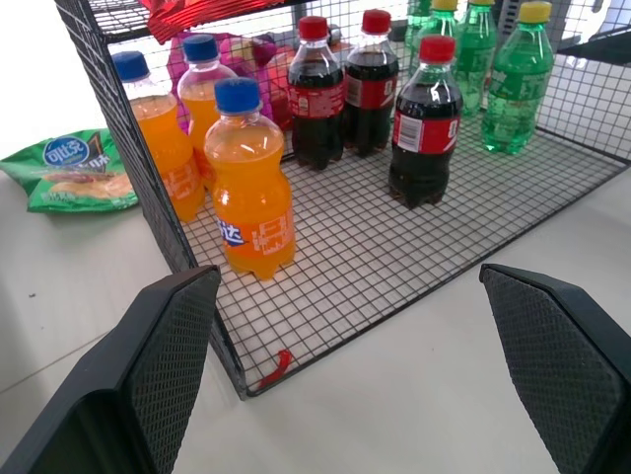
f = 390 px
The point at (11, 372) lies at a distance from the green chip bag at pixel (74, 173) of about 10.0 inches.
For the point at (270, 179) versus the green chip bag at pixel (74, 173), closer to the camera is the point at (270, 179).
Of the pair the point at (352, 120) and the point at (11, 372), the one farther out is the point at (352, 120).
When the point at (238, 384) and the point at (461, 74) are compared by distance to the camera, the closer is the point at (238, 384).
The point at (116, 254) lies at roughly 15.6 inches from the camera.
The distance from the camera to the point at (595, 409) is 2.5 inches.
As the crow flies, the point at (352, 120) to the point at (116, 254) is 12.0 inches.
